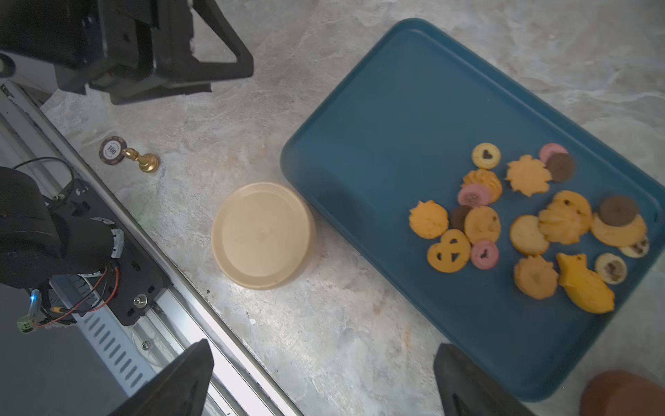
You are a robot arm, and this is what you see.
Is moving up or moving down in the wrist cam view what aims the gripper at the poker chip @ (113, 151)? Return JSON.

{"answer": "up"}

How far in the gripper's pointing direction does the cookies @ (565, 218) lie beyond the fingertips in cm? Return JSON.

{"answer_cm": 15.9}

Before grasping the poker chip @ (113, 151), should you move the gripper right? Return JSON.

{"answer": false}

